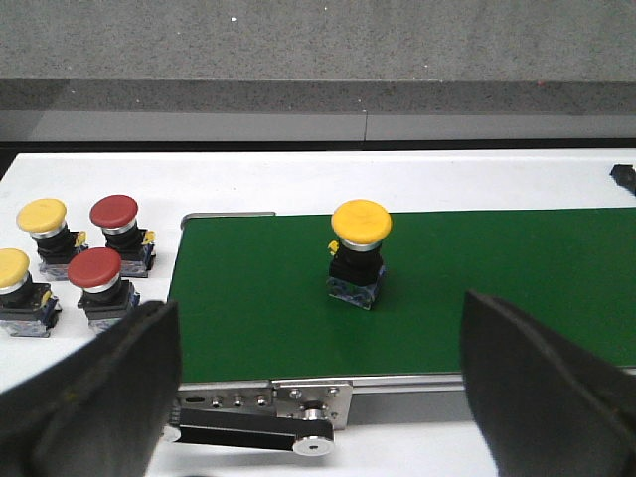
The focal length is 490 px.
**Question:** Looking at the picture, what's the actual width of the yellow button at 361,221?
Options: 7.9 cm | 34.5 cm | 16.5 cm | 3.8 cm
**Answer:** 3.8 cm

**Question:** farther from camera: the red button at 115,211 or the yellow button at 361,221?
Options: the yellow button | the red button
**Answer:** the red button

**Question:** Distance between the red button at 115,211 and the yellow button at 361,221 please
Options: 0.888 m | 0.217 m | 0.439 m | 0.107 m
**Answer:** 0.217 m

